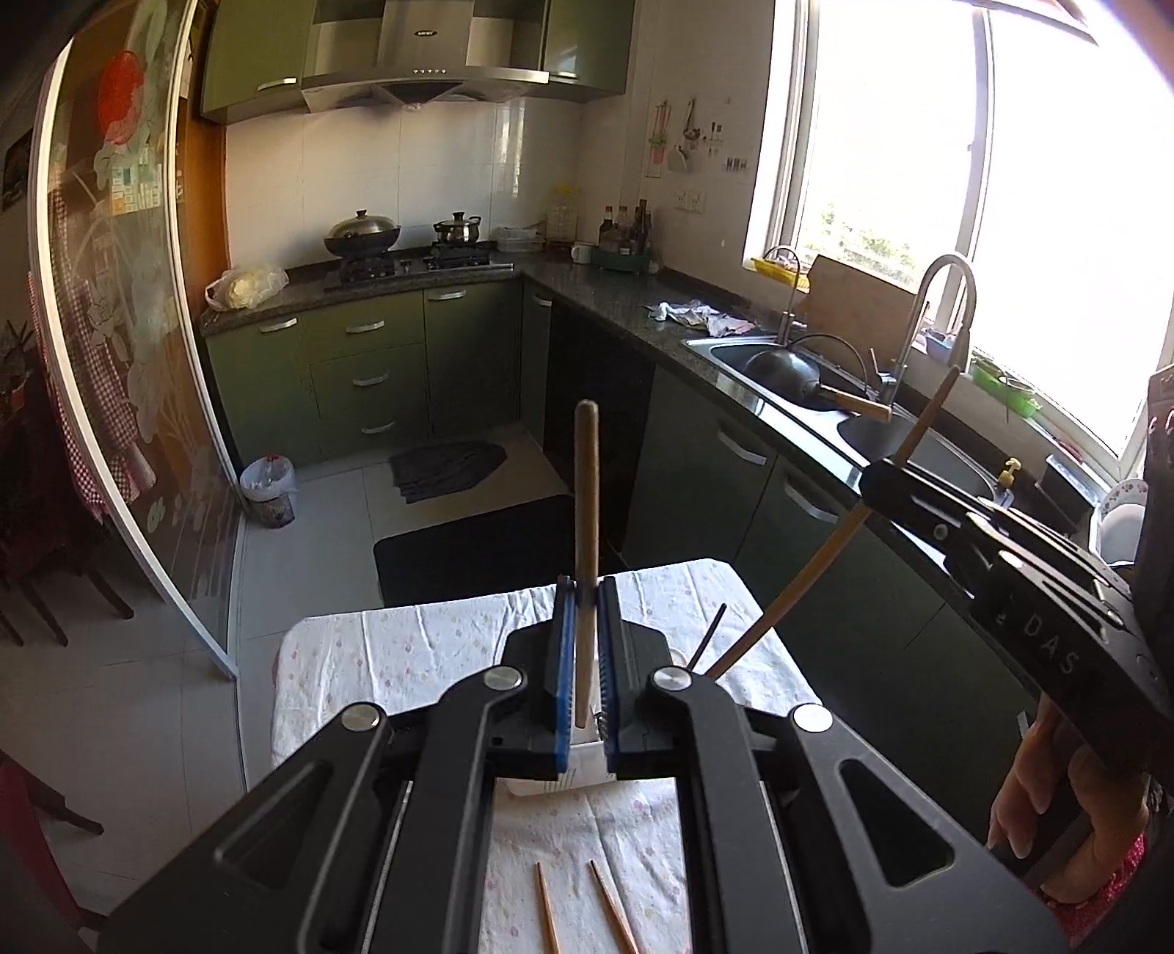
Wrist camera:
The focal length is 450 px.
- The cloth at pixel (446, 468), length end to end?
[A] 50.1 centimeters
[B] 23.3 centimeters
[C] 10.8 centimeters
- [A]
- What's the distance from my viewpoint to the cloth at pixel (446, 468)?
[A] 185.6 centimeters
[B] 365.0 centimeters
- [A]
